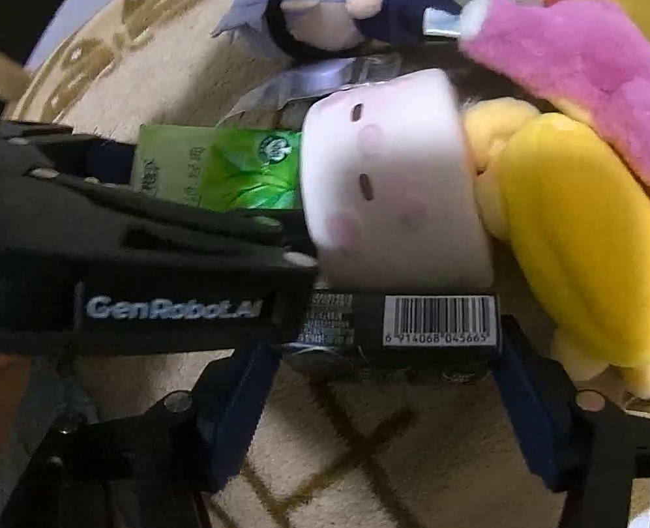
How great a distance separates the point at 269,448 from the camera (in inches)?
5.94

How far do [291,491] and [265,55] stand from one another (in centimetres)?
18.5

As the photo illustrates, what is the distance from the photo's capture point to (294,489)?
5.69 inches

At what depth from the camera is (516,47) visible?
0.100 m

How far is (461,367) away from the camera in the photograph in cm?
10.8

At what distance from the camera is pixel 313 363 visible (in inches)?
4.68

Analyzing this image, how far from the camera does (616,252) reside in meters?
0.084

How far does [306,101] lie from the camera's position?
155mm

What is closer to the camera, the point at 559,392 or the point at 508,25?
the point at 559,392

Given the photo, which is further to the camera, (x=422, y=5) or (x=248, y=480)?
(x=248, y=480)

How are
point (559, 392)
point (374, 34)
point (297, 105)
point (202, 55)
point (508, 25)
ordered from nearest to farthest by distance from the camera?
point (559, 392) → point (508, 25) → point (374, 34) → point (297, 105) → point (202, 55)

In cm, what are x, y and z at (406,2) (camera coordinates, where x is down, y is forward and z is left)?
(-9.1, 11.7, -2.6)

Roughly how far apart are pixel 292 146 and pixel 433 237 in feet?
0.223

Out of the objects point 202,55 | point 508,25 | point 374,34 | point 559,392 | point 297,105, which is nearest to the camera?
point 559,392

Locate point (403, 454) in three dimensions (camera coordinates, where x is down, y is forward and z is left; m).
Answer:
(0.072, 0.136, -0.027)

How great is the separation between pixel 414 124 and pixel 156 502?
111mm

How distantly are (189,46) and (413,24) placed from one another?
0.160m

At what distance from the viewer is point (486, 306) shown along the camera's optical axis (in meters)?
0.102

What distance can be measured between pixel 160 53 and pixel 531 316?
0.258 meters

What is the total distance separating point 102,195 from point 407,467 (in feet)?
0.431

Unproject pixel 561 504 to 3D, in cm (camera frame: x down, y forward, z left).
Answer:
(9.6, 11.3, -8.4)

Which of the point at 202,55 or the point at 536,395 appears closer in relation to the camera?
the point at 536,395

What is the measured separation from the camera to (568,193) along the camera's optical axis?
0.089 m
